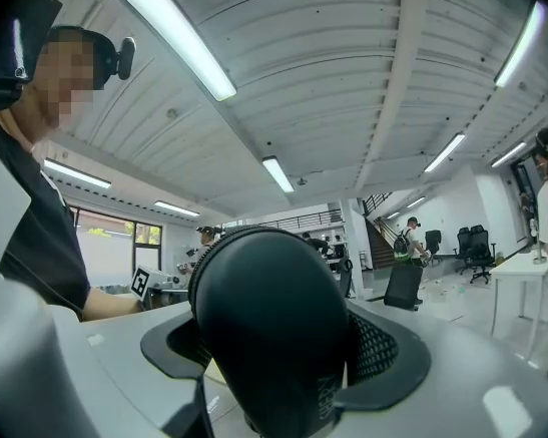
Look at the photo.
Depth reading at the point at (x=252, y=145) (meters)? Answer: 2.08 meters.
I'd like the distance from the camera to the point at (x=251, y=110). (in meters) Answer: 1.57 meters.
Guess how far the point at (x=309, y=150) is from the lens. (in meters) Answer: 2.38 meters.
The point at (x=137, y=203) — depth (meters)? Answer: 3.36 meters.
depth of the point at (x=363, y=234)
(in meters) Answer: 5.36 meters.
What depth would a depth sensor at the camera report for the point at (x=300, y=152) (meters)? Answer: 2.43 meters.
I need to know: is the point at (x=178, y=197) over 5 meters from the camera? Answer: No.
how far is the point at (x=363, y=234) from the point at (x=178, y=197) in real life
(in meters) Answer: 6.11 meters.
